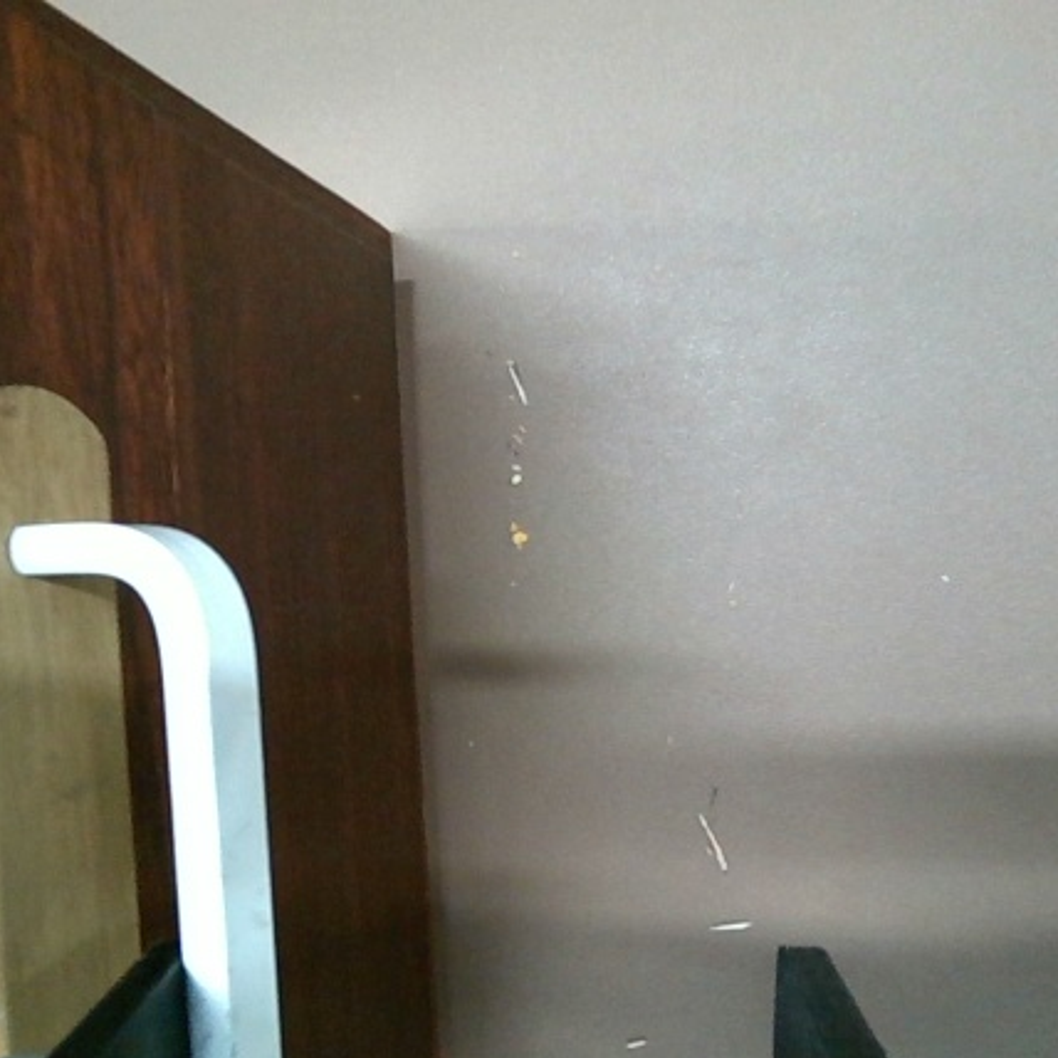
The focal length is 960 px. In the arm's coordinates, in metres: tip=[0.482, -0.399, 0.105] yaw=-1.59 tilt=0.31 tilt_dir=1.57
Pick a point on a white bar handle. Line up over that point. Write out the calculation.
White bar handle: pixel (194, 599)
Spot straight below the gripper: (644, 784)
Error right in the picture ≈ -0.028 m
Error up in the picture ≈ 0.066 m
Picture right, in the arm's axes = (cos(yaw), sin(yaw)) = (cos(-1.59), sin(-1.59)) = (-0.019, -1.000)
Picture up, in the arm's axes = (-sin(yaw), cos(yaw)) = (1.000, -0.019)
Move = error right * picture right + error up * picture up = -0.028 * (-0.019, -1.000) + 0.066 * (1.000, -0.019) = (0.067, 0.027) m
New position = tip + move = (0.482, -0.399) + (0.067, 0.027) = (0.549, -0.372) m
Length of the move = sqrt(0.067^2 + 0.027^2) = 0.072 m
Lined up already (within 0.02 m)? 0.072 >= 0.02, so no
